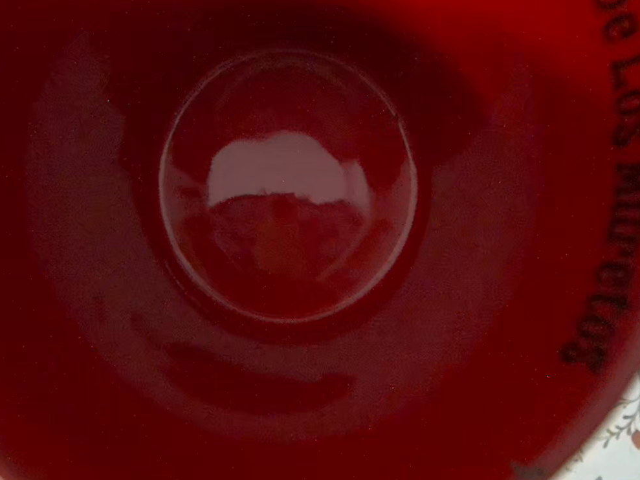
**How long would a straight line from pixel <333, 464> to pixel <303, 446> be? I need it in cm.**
0.6 cm.

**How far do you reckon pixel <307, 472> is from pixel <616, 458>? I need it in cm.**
29.9 cm.

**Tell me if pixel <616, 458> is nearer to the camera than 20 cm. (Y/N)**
N.

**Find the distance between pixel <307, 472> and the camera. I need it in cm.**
8.1 cm.

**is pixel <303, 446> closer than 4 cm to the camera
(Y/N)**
N.

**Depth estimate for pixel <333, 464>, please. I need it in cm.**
8.2 cm.

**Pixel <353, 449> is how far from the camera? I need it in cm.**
7.9 cm.

